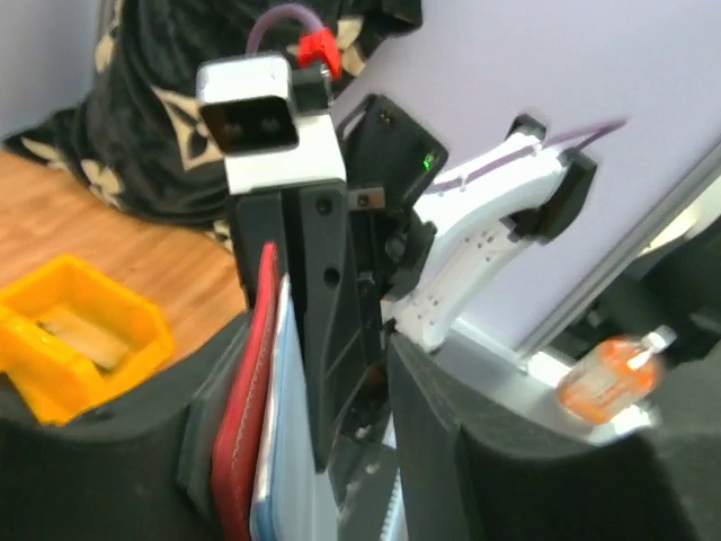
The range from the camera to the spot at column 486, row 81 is 76.8 centimeters.
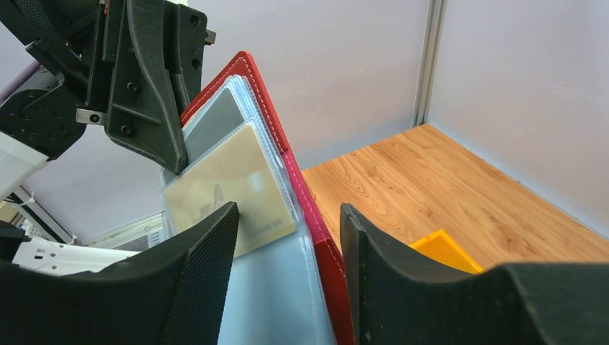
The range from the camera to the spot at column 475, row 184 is 74.6 centimeters.
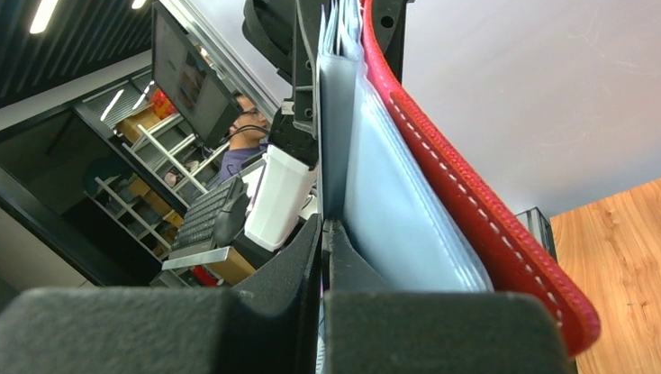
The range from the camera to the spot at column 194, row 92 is 70.2 centimeters.
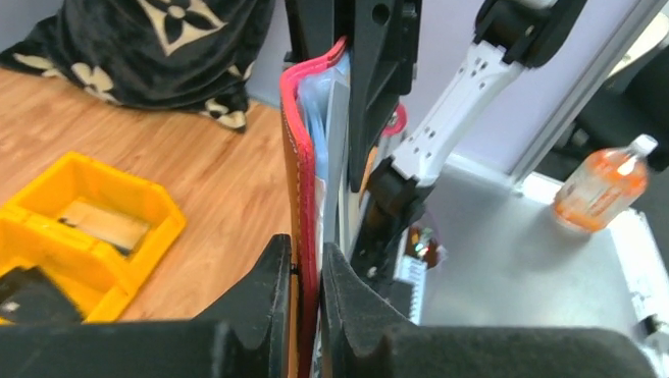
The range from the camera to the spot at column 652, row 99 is 235.6 centimeters.
